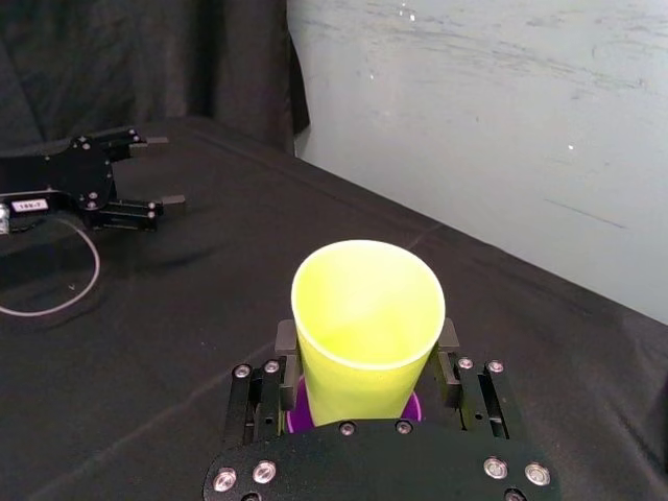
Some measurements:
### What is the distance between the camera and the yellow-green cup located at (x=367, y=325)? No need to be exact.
20 cm

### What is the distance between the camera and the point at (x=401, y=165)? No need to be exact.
86 cm

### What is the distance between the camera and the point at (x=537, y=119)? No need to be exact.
62 cm

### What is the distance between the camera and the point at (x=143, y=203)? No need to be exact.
33 cm

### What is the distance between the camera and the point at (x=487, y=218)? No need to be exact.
75 cm

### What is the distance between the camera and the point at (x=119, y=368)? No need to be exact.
31 cm

